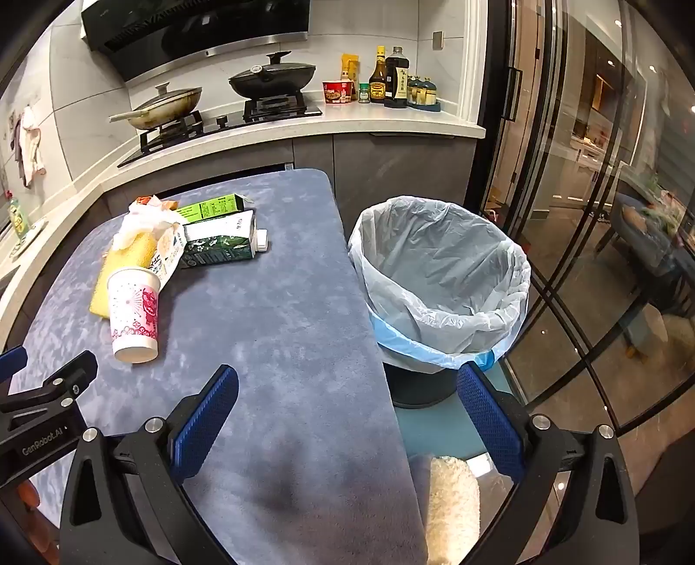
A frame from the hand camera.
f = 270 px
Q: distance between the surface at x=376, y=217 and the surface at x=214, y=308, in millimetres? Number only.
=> 253
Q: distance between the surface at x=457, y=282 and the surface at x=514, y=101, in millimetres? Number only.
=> 746
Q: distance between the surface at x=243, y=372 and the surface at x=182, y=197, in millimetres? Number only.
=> 473
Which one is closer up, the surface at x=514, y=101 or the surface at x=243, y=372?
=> surface at x=243, y=372
